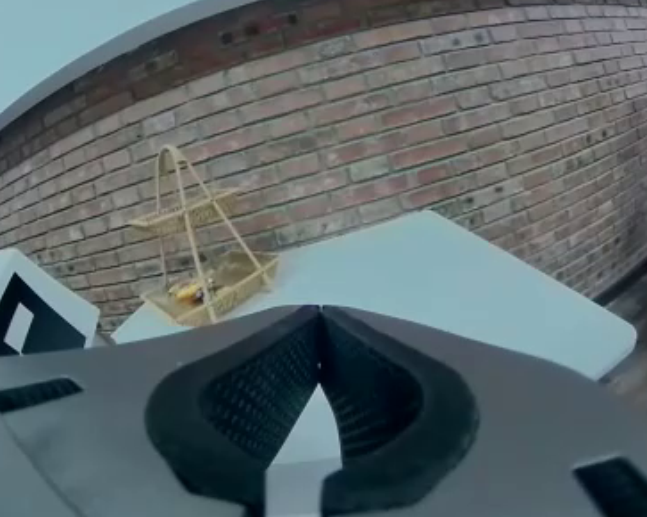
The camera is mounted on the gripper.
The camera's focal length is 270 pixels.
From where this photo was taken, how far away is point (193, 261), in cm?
approx. 79 cm
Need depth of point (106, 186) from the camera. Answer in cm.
approx. 70 cm
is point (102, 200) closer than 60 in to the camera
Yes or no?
yes
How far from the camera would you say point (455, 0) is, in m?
approx. 0.50 m
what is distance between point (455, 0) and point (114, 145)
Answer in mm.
approx. 1135 mm
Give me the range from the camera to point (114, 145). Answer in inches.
approx. 26 in
